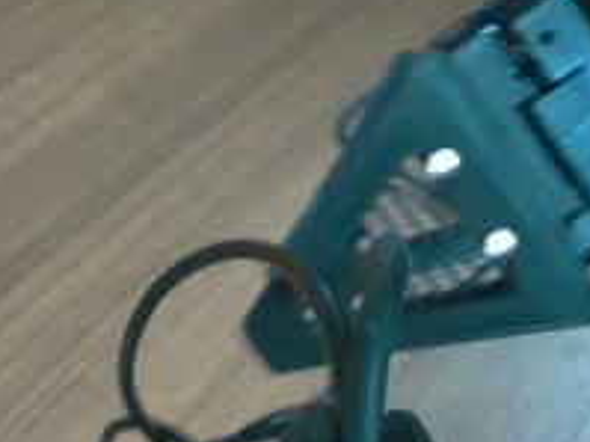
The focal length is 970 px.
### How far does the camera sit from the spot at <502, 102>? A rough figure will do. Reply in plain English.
The spot at <502, 102> lies at roughly 8 in from the camera.

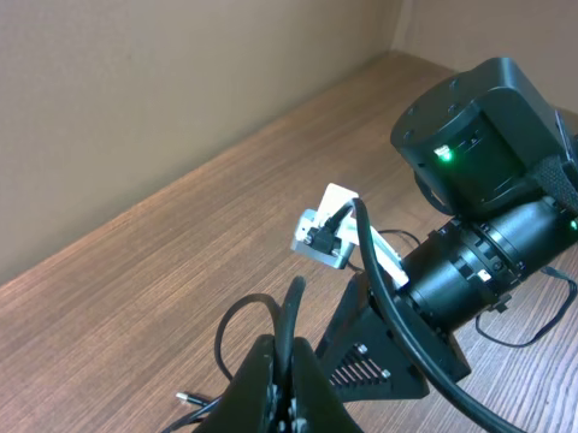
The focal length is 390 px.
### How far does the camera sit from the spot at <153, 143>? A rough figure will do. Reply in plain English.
The spot at <153, 143> lies at roughly 22 in from the camera.

